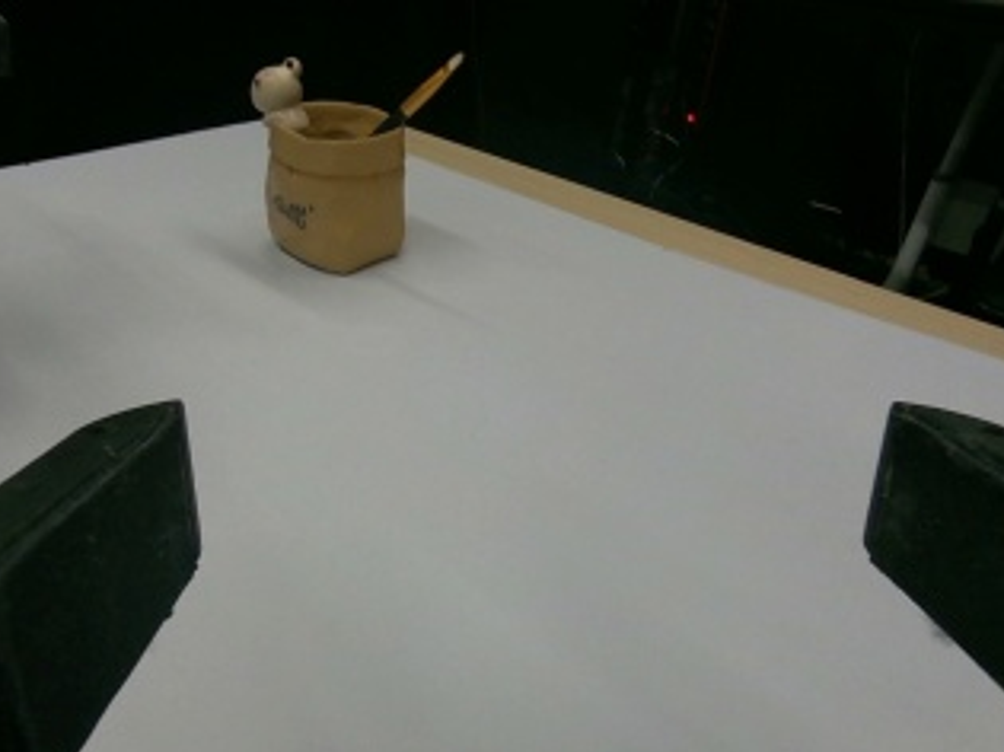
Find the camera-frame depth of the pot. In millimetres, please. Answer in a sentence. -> I'd estimate 366 mm.
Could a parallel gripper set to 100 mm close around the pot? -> yes
